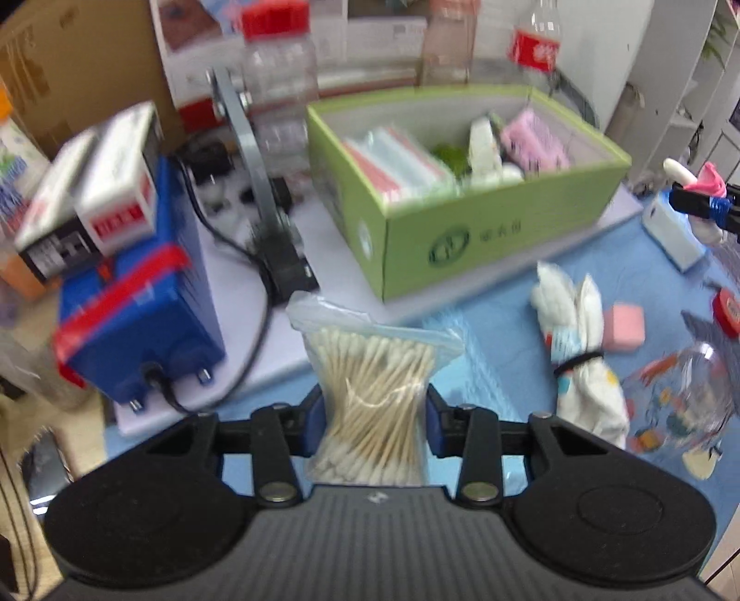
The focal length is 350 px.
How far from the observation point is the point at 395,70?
317 mm

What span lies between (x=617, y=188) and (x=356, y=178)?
0.914 feet

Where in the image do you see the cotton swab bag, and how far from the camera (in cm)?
(370, 393), 13.1 cm

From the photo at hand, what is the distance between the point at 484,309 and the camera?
27.6 cm

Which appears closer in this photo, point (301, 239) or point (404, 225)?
point (404, 225)

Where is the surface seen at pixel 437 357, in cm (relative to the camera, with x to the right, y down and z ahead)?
(2.4, 2.1, 14.4)

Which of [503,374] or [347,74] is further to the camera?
[347,74]

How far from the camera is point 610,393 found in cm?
19.0

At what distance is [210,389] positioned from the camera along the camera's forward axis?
212 millimetres

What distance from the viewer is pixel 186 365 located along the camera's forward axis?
0.664ft

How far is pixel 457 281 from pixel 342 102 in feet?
0.61

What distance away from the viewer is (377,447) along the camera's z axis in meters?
0.12

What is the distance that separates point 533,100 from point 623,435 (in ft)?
1.22

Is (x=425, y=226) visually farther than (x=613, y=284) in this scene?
No

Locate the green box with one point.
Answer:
[467, 241]

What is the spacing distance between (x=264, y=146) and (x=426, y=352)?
0.25 m

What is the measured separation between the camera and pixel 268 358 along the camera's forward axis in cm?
22.8

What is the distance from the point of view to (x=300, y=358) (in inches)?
9.06

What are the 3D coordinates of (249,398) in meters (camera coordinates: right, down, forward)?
(-0.092, 0.064, 0.225)
